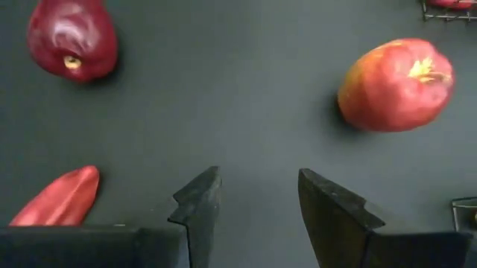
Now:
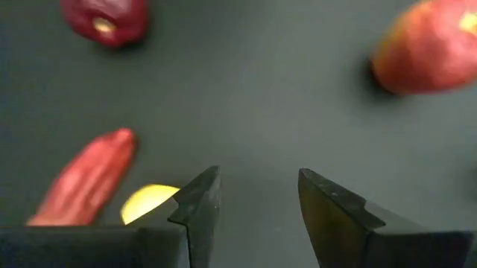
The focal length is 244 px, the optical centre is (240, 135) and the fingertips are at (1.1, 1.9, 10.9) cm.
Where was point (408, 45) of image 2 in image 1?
[365, 87]
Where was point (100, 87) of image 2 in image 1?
[67, 121]
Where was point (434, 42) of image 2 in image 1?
[386, 86]
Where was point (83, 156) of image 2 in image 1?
[43, 196]
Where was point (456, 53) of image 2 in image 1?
[406, 97]
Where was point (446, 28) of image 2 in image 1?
[395, 74]
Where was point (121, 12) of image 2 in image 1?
[89, 49]
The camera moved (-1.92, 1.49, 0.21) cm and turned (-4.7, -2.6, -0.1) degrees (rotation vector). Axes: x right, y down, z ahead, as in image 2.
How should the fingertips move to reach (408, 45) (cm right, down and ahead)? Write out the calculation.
Match in image 1: (365, 87)
Lens distortion: small
Without the rotation = (365, 87) rotated by (4.7, 2.6, 0.1) degrees = (382, 65)
Disparity in x = 382 - 408 = -26 px
Pixels from centre = 382 - 240 = 142 px
Depth = (focal length * move right - pixels from centre * move ahead) / disparity = (244 * (-1.92) - 142 * 0.21) / (-26) = (-468.48 - 29.82) / (-26) = -498.3 / (-26) = 19.2 cm
Right of the camera ~ 13.5 cm
Down from the camera ~ -7.1 cm
From the fingertips = (right, down, depth) - fingertips = (13.5, -7.1, 19.2) - (1.1, 1.9, 10.9) = (12.4, -9.0, 8.3) cm
Would closing now pinch that exact spot? no
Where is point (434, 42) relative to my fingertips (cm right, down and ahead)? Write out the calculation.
Match in image 1: (386, 86)
Lens distortion: small
Without the rotation = (386, 86) rotated by (4.7, 2.6, 0.1) degrees = (405, 63)
Disparity in x = 405 - 434 = -29 px
Pixels from centre = 405 - 240 = 165 px
Depth = (focal length * move right - pixels from centre * move ahead) / disparity = (244 * (-1.92) - 165 * 0.21) / (-29) = (-468.48 - 34.65) / (-29) = -503.13 / (-29) = 17.3 cm
Right of the camera ~ 14.0 cm
Down from the camera ~ -6.7 cm
From the fingertips = (right, down, depth) - fingertips = (14.0, -6.7, 17.3) - (1.1, 1.9, 10.9) = (12.9, -8.6, 6.4) cm
Would closing now pinch that exact spot? no
